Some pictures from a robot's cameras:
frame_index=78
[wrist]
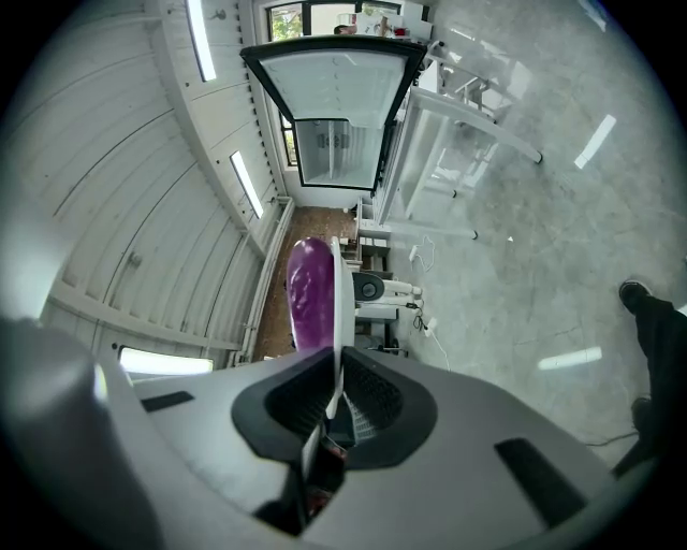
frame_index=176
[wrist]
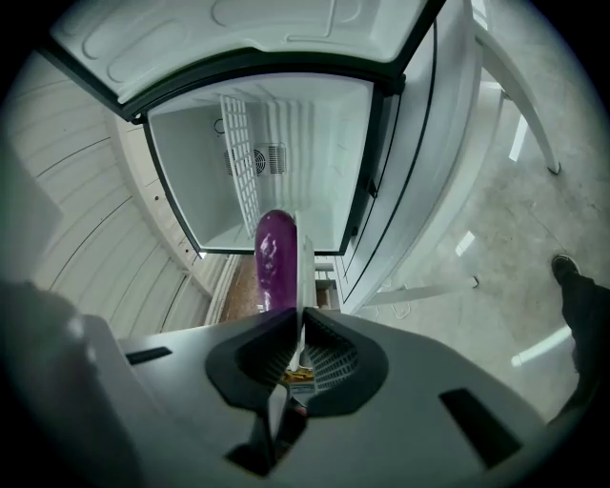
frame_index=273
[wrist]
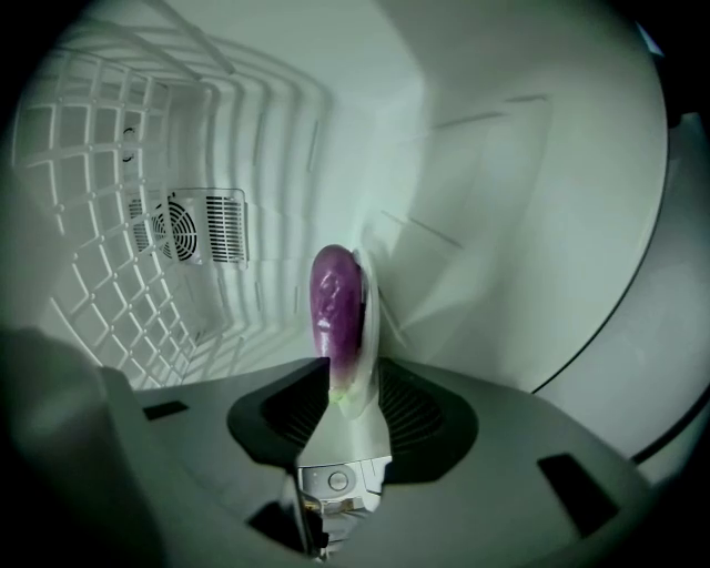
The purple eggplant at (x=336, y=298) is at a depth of 0.4 feet.
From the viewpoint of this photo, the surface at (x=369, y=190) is 0.6 feet away.
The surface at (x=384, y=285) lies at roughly 0.5 feet from the camera.
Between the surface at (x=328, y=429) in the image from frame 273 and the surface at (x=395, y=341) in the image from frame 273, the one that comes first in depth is the surface at (x=395, y=341) in the image from frame 273.
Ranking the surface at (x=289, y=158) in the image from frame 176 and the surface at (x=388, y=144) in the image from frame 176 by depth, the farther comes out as the surface at (x=289, y=158) in the image from frame 176.
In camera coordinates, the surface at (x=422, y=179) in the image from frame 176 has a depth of 0.5 feet.
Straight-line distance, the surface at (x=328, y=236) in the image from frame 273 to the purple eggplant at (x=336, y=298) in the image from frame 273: 0.4 feet.
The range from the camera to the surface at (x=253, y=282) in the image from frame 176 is 10.6 feet.
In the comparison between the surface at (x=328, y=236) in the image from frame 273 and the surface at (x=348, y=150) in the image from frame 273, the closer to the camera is the surface at (x=348, y=150) in the image from frame 273.
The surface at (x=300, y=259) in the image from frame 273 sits 0.7 feet from the camera.
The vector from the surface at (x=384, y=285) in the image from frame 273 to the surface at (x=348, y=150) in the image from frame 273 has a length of 0.5 feet.
